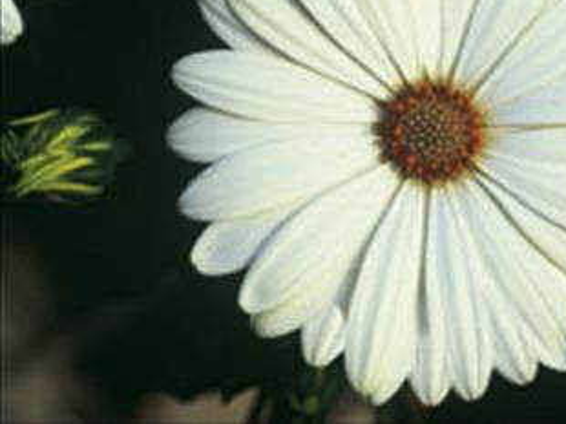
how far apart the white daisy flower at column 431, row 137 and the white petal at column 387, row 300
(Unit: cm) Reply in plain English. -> The Euclidean distance from the white daisy flower at column 431, row 137 to the white petal at column 387, row 300 measures 2.1 centimeters.
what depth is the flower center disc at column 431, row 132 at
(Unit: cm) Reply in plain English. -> The flower center disc at column 431, row 132 lies at roughly 30.9 centimeters from the camera.
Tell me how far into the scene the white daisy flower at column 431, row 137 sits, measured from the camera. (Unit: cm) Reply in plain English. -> The camera sees the white daisy flower at column 431, row 137 at a depth of 30.9 centimeters.
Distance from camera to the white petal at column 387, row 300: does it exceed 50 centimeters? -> no
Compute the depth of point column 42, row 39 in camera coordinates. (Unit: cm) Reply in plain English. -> Point column 42, row 39 lies at roughly 36.3 centimeters from the camera.
